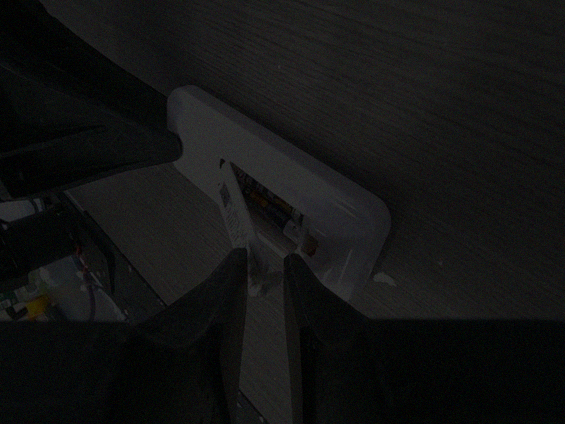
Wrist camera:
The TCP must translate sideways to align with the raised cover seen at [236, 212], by 1.2 cm left.
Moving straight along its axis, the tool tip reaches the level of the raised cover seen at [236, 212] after 2.0 cm.
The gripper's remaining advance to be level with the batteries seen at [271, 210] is 2.3 cm.
